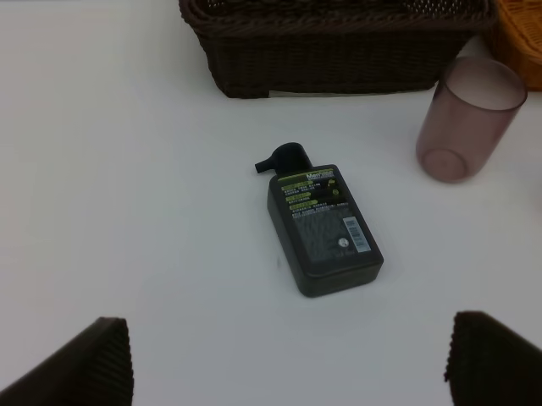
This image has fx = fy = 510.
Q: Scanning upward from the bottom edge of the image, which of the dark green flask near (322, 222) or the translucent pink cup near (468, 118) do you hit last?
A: The translucent pink cup
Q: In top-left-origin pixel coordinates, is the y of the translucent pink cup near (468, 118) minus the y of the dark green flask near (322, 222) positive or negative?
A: Negative
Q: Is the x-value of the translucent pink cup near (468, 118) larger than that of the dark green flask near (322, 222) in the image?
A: Yes
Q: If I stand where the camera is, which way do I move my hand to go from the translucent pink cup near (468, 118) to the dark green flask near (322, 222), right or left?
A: Left
